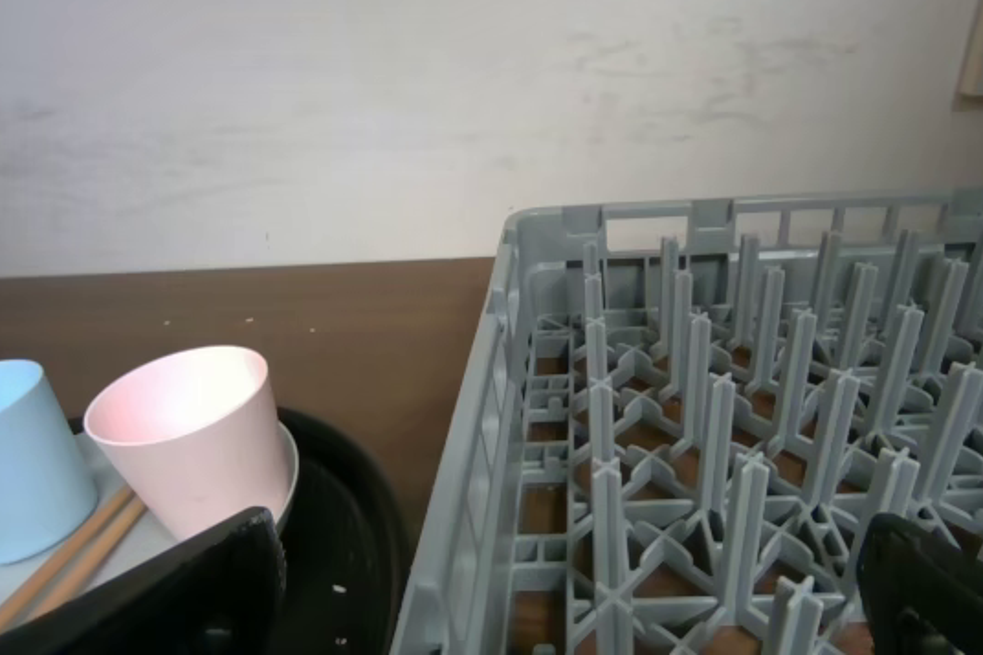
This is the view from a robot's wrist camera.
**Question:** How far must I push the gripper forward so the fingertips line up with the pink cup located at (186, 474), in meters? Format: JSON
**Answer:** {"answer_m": 0.142}

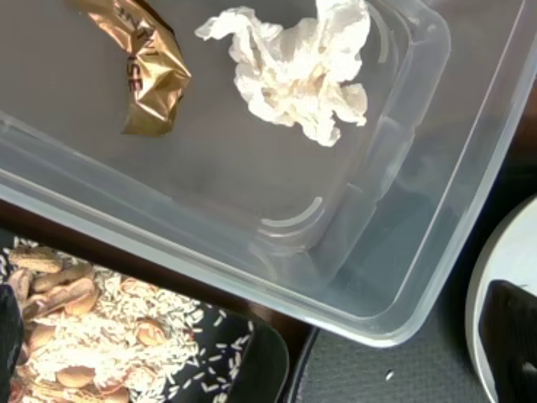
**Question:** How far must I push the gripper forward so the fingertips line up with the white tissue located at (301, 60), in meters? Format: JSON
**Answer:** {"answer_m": 0.163}

